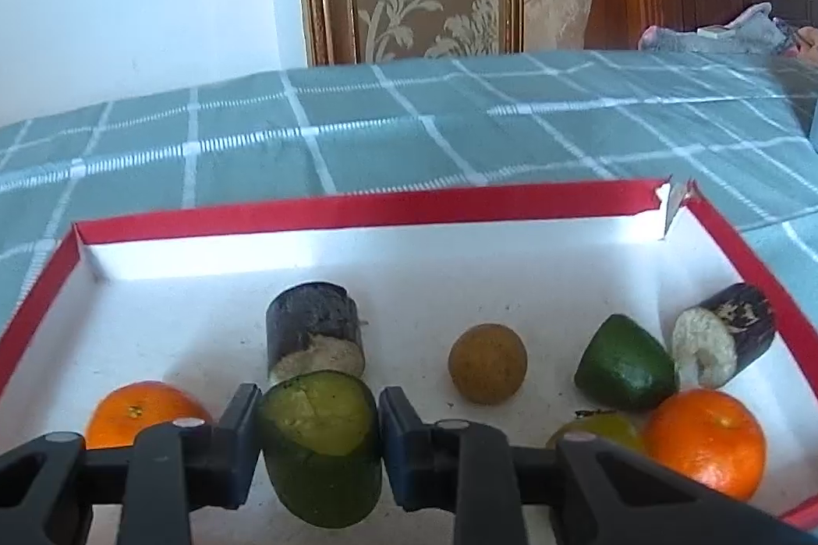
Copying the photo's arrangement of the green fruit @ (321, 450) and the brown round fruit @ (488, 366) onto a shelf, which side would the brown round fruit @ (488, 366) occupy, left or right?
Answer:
right
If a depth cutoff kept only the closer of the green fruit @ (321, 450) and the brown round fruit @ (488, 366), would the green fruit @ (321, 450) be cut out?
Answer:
no
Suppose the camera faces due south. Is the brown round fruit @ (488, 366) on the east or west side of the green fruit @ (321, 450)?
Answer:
west
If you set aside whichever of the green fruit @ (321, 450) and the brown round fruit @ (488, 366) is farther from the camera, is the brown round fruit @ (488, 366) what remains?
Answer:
no
